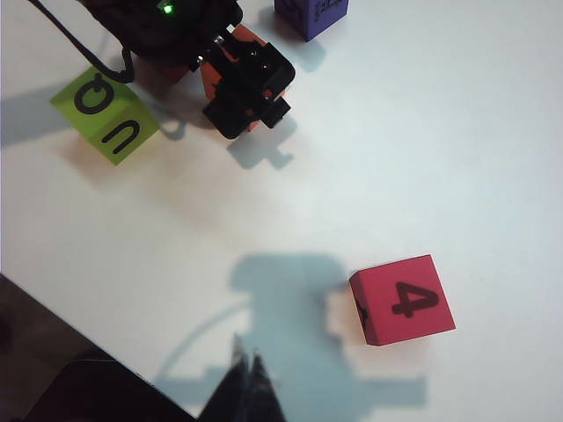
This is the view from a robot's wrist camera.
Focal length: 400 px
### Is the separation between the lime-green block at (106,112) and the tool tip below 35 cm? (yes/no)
yes

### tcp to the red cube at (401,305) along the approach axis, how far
approximately 13.0 cm

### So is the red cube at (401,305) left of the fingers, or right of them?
right

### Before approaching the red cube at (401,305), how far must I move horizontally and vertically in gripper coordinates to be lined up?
8.1 cm to the right / 10.9 cm down

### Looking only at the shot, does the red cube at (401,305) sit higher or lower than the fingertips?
higher

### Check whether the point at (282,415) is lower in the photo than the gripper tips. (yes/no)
yes

